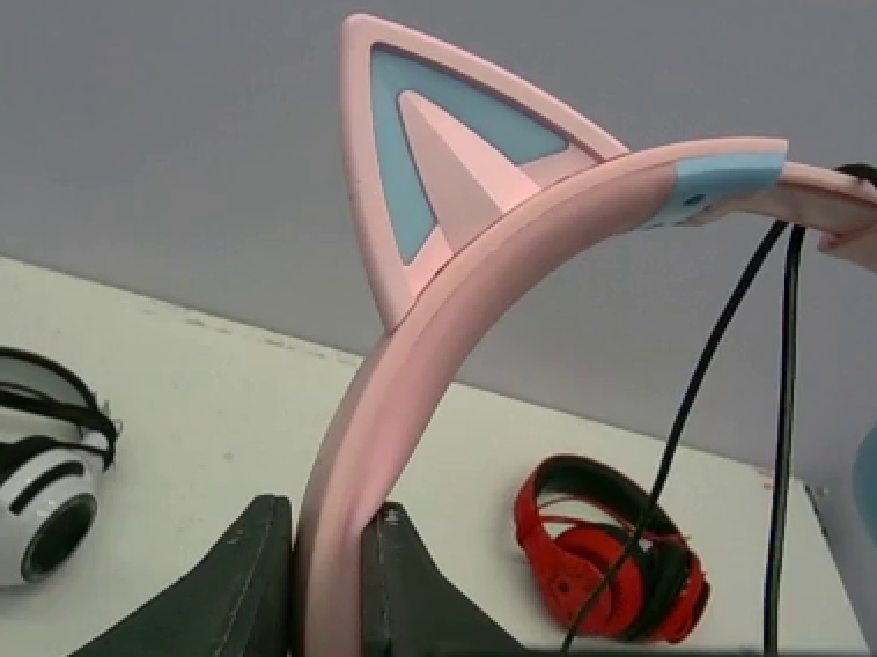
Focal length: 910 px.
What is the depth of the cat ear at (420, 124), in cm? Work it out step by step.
True size: about 3.9 cm
Edge pixels: (345, 24), (494, 222)
Size in pixels = sqrt((494 - 345)^2 + (222 - 24)^2) = 248 px
Depth = focal length * true size / size in pixels = 910 * 3.9 / 248 = 14.3 cm
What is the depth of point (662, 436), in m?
0.937
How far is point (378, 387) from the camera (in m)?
0.131
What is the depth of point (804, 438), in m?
0.944
